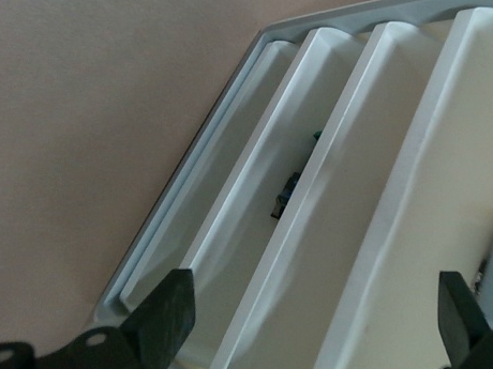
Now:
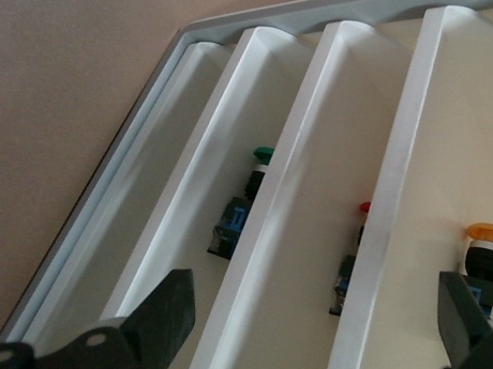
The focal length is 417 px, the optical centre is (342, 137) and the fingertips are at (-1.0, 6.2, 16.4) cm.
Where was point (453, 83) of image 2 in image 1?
[481, 78]
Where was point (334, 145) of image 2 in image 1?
[375, 134]
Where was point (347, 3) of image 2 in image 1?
[394, 6]
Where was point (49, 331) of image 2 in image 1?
[145, 275]
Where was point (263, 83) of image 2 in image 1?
[326, 74]
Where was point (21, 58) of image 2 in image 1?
[141, 55]
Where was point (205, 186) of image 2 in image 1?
[269, 164]
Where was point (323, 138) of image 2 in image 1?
[364, 127]
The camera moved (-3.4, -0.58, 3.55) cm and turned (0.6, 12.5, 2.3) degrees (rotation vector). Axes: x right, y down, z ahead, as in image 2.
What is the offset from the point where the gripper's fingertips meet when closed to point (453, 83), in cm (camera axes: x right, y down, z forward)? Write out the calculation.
In image 1: (481, 78)
Lens distortion: small
Corrected for the turn = (481, 78) rotated by (-0.6, -12.5, -2.3) degrees = (383, 82)
Parallax in x = 383 − 453 = -70 px
Pixels from centre = 383 − 342 = 41 px
Depth = (focal length × move right − pixels from centre × move ahead) ÷ parallax = (417 × (-3.4) − 41 × 3.55) ÷ (-70) = (-1417.8 − 145.55) ÷ (-70) = -1563.35 ÷ (-70) = 22.3 cm
Right of the camera = (x − centre x) × depth ÷ focal length = (453 − 342) × 22.3 ÷ 417 = 5.9 cm
Down from the camera = (y − centre y) × depth ÷ focal length = (83 − 137) × 22.3 ÷ 417 = -2.9 cm
From the fingertips = (right, down, depth) − fingertips = (5.9, -2.9, 22.3) − (-1.0, 6.2, 16.4) = (6.9, -9.1, 5.9) cm
Would closing now pinch that exact spot? no
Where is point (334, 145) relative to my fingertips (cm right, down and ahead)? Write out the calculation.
In image 1: (375, 134)
Lens distortion: small
Corrected for the turn = (375, 134) rotated by (-0.6, -12.5, -2.3) degrees = (284, 139)
Parallax in x = 284 − 334 = -50 px
Pixels from centre = 284 − 342 = -58 px
Depth = (focal length × move right − pixels from centre × move ahead) ÷ parallax = (417 × (-3.4) − (-58) × 3.55) ÷ (-50) = (-1417.8 − (-205.9)) ÷ (-50) = -1211.9 ÷ (-50) = 24.2 cm
Right of the camera = (x − centre x) × depth ÷ focal length = (334 − 342) × 24.2 ÷ 417 = -0.5 cm
Down from the camera = (y − centre y) × depth ÷ focal length = (145 − 137) × 24.2 ÷ 417 = 0.5 cm
From the fingertips = (right, down, depth) − fingertips = (-0.5, 0.5, 24.2) − (-1.0, 6.2, 16.4) = (0.5, -5.7, 7.8) cm
Would closing now pinch that exact spot? no
